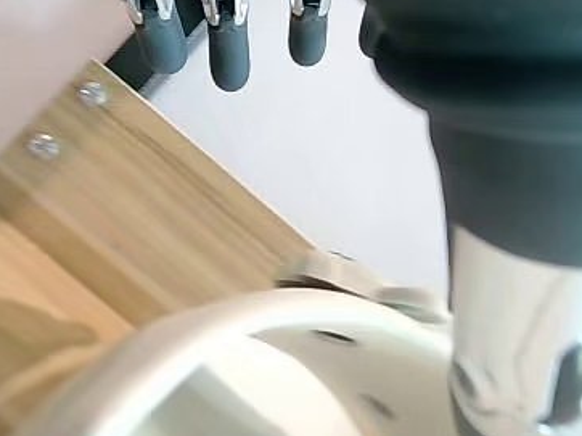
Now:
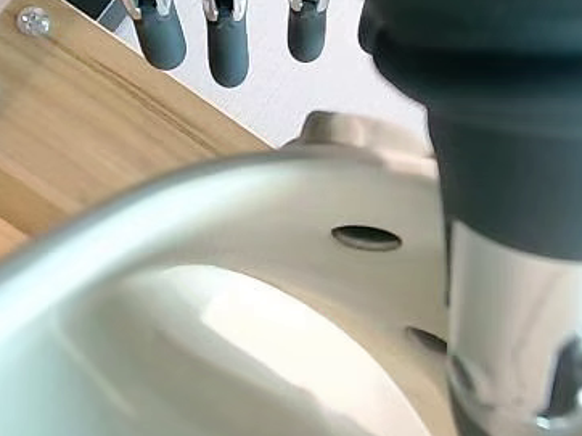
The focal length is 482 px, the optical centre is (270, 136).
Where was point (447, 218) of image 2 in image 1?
on the gripper
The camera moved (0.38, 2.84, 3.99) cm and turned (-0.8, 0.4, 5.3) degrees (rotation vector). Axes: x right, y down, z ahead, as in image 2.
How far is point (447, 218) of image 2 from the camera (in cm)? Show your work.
Same point in image 1: it moves with the camera, so can't triangulate
Estimated depth ≈ 6.7 cm
